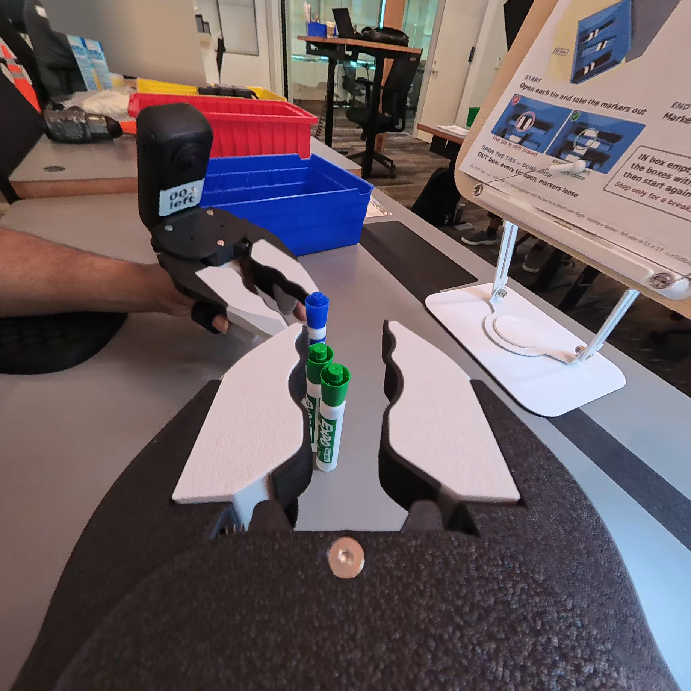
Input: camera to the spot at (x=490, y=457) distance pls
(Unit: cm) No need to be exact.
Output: Close to 7 cm.
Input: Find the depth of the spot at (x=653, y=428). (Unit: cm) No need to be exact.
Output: The camera is 32 cm from the spot at (x=653, y=428).
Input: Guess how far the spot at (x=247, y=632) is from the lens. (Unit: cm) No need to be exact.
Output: 4 cm from the camera.
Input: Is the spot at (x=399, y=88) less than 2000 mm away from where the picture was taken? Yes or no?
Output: No.
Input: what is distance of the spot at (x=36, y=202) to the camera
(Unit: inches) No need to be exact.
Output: About 23 in.
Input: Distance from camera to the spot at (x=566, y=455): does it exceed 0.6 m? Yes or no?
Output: No.
